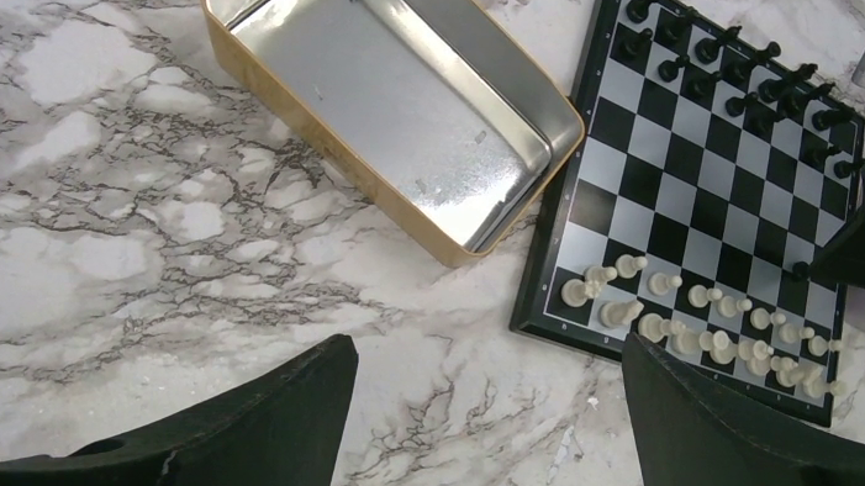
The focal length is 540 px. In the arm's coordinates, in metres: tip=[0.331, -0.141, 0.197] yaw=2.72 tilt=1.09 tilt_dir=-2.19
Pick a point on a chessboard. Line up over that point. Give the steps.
Chessboard: pixel (706, 180)
Spot straight below the gripper: (386, 363)
Offset right in the image ≈ 0.228 m
Offset up in the image ≈ 0.137 m
Image right, in the arm's axes = (cos(yaw), sin(yaw)) = (cos(2.72), sin(2.72)) = (-0.912, 0.409)
Image up, in the arm's axes = (-sin(yaw), cos(yaw)) = (-0.409, -0.912)
Move = offset right × image right + offset up × image up = 0.228 × (-0.912, 0.409) + 0.137 × (-0.409, -0.912) = (-0.264, -0.032) m
New position = tip + move = (0.331, -0.141) + (-0.264, -0.032) = (0.067, -0.173) m
Length of the move = √((-0.264)² + (-0.032)²) = 0.266 m
Lined up before moving (within 0.02 m)? 0.266 ≥ 0.02, so no
